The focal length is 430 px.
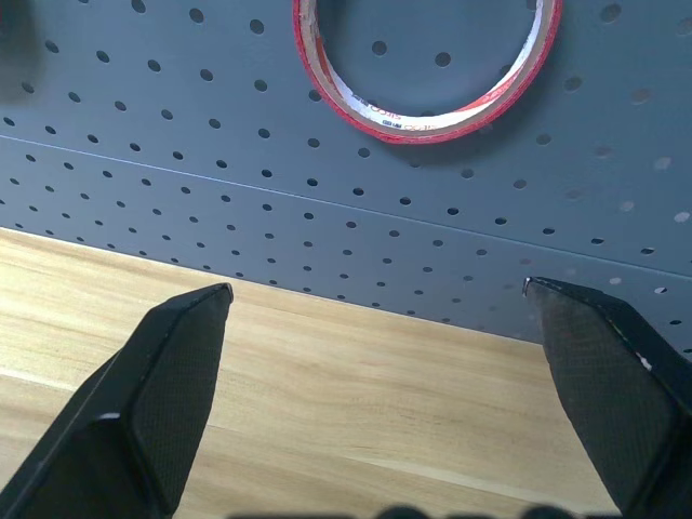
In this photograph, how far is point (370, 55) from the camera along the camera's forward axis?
6.16 inches

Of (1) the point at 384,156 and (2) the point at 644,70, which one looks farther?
(1) the point at 384,156

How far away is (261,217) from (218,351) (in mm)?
155

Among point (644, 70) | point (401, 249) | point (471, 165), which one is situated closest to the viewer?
point (644, 70)

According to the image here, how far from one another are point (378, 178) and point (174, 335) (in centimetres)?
14.9

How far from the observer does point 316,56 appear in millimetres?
152

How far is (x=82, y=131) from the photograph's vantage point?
0.22 meters

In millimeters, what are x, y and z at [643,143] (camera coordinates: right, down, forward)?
(115, -44, 159)

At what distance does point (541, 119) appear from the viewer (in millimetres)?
160

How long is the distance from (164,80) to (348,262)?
139 mm

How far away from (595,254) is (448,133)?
107 mm

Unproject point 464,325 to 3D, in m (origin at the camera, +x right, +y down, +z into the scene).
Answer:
(0.084, 0.045, 0.287)

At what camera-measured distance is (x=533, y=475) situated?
0.738ft

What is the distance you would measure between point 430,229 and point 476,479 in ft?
0.44

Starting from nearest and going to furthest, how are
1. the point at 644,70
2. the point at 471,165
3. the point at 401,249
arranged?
the point at 644,70 < the point at 471,165 < the point at 401,249

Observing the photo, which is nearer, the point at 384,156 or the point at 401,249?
the point at 384,156

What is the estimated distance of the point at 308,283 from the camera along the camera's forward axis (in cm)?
28.9

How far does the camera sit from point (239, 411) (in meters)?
0.24

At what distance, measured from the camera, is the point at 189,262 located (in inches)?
11.65

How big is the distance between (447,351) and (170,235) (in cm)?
19.5

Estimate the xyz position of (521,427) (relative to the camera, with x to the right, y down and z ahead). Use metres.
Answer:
(0.105, 0.097, 0.243)

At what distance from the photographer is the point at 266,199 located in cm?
23.3

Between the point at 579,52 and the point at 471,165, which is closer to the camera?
the point at 579,52
